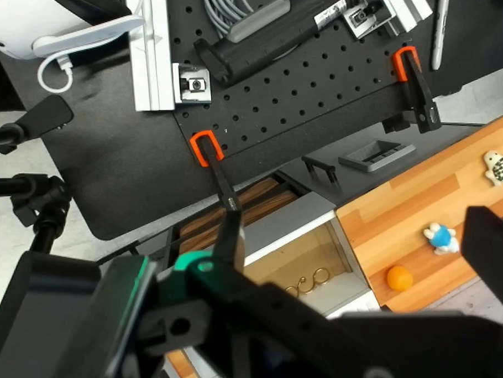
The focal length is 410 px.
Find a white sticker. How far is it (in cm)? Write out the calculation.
Pixel: (335, 10)
Endpoints: (316, 23), (345, 2)
Apparent size = √((345 − 316)² + (23 − 2)²) = 36 px
Actual size ≈ 4.1 cm
Distance from the camera = focal length × actual size / apparent size = 410 × 4.1 / 36 = 46.7 cm
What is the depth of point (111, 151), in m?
0.457
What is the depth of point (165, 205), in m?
0.482
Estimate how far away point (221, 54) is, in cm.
43.2
